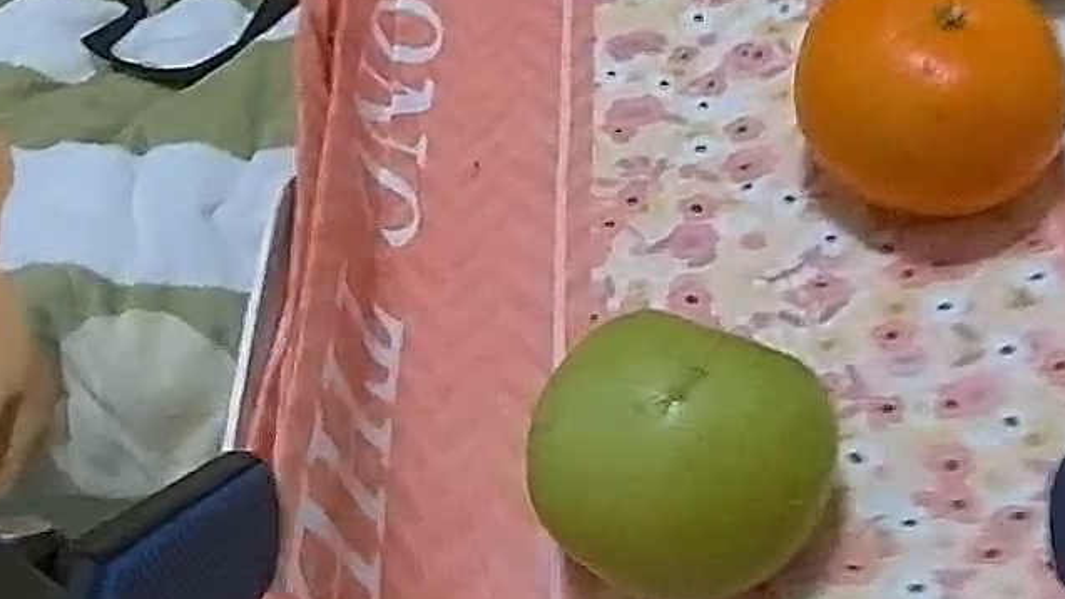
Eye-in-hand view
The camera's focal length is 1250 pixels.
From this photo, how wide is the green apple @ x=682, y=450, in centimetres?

Somewhere near 5.1 cm.

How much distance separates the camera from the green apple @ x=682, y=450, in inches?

Roughly 7.6 in from the viewpoint.

